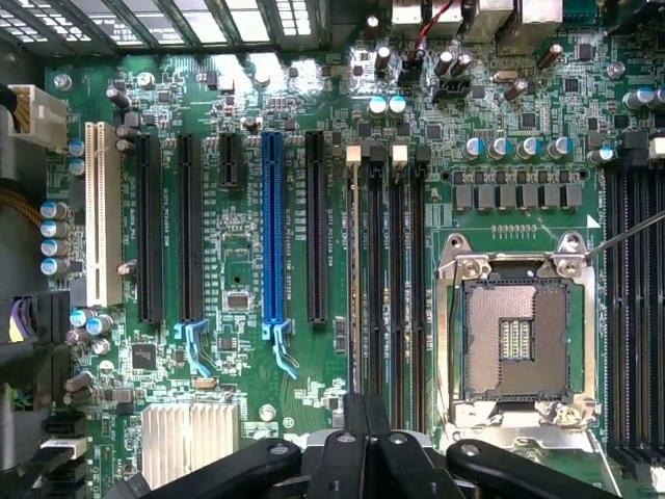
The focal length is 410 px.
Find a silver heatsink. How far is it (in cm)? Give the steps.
Position in the image: (185, 436)
Edges: (142, 446), (238, 443)
Size in pixels = sqrt((238 - 142)**2 + (446 - 443)**2) = 96 px
Real size ~ 4.5 cm
Depth = focal length * real size / size in pixels = 410 * 4.5 / 96 = 19.2 cm
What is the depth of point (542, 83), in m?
0.198
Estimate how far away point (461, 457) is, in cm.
9.1
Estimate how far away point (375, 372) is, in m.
0.199
